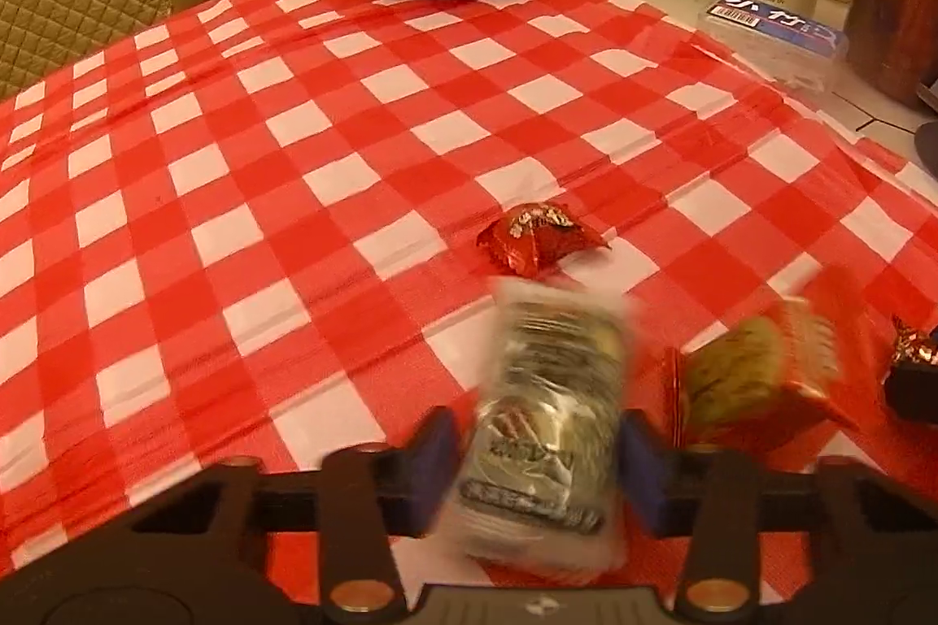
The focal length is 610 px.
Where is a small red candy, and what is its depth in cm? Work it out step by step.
Pixel: (531, 239)
Opposite edges: (491, 257), (578, 219)
Span in pixels = √((578 - 491)² + (257 - 219)²) = 95 px
Physical span ≈ 3.3 cm
Depth = focal length × physical span / span in pixels = 610 × 3.3 / 95 = 21.2 cm
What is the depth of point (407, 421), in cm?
17.4
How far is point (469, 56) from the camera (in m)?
0.33
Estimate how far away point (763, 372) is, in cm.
13.8
